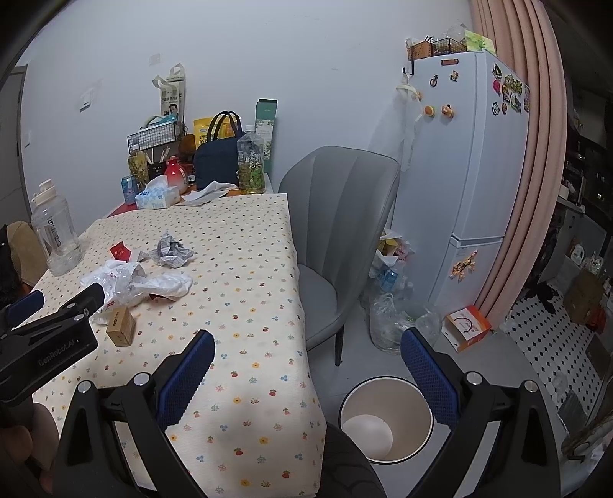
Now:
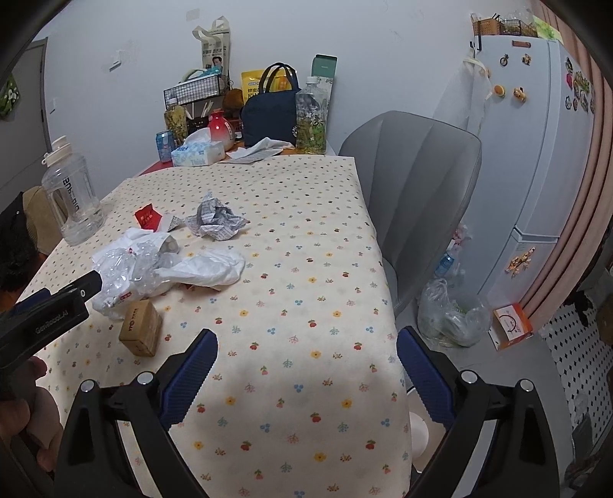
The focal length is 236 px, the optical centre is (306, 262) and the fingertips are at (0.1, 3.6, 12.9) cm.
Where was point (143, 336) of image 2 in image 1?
[123, 329]
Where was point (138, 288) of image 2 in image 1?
[119, 298]
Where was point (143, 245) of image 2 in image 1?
[120, 270]
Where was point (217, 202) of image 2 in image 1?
[172, 238]
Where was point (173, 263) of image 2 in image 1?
[142, 282]
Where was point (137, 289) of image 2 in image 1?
[118, 299]
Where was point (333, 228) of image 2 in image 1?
[258, 253]
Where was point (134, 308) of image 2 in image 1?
[116, 312]
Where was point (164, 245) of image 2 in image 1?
[135, 272]
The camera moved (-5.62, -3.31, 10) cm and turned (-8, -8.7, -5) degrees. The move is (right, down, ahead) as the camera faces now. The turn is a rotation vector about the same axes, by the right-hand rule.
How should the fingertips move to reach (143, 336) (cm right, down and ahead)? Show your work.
In image 1: (123, 329)
Lens distortion: large, but it mostly cancels out here
With the camera's turn undone = (123, 329) rotated by (8, 8.7, 5) degrees = (175, 277)
Disparity in y = 277 - 336 = -59 px
Pixels from centre = 277 - 262 = 15 px
Depth = (focal length * move down - pixels from centre * move ahead) / disparity = (236 * (-3.31) - 15 * 10) / (-59) = (-781.16 - 150) / (-59) = -931.16 / (-59) = 15.8 cm
Right of the camera ~ -13.8 cm
Down from the camera ~ 6.3 cm
Offset = (right, down, depth) - fingertips = (-13.8, 6.3, 15.8) - (0.1, 3.6, 12.9) = (-13.9, 2.7, 2.9) cm
Between the fingers? no
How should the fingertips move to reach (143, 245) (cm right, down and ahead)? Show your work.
In image 1: (120, 270)
Lens distortion: too large to triangulate
Depth by eye ~ 22.3 cm
Right of the camera ~ -18.7 cm
Down from the camera ~ -2.0 cm
Offset = (right, down, depth) - fingertips = (-18.7, -2.0, 22.3) - (0.1, 3.6, 12.9) = (-18.8, -5.6, 9.4) cm
Between the fingers? no
